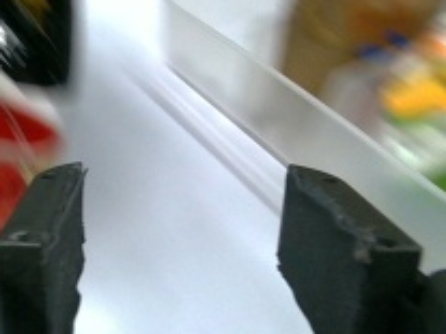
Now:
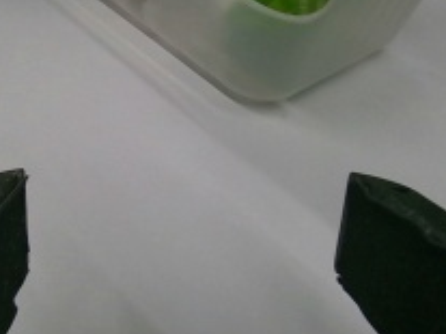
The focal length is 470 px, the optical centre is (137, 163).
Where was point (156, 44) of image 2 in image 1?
hidden
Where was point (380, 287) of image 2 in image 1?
on the gripper
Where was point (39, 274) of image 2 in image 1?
out of view
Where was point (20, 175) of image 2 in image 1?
on the gripper
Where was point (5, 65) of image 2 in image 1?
[158, 218]
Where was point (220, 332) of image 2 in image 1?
out of view
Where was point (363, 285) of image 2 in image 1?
on the gripper
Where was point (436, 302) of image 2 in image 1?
on the gripper
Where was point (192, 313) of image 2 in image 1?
out of view
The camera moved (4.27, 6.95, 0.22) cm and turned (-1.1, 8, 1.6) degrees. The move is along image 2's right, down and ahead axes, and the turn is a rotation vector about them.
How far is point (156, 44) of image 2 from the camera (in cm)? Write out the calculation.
Match in image 1: hidden, so can't triangulate
Depth by eye ~ 25.1 cm
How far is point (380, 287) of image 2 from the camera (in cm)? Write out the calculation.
Match in image 1: it moves with the camera, so can't triangulate
Depth by eye ~ 8.5 cm
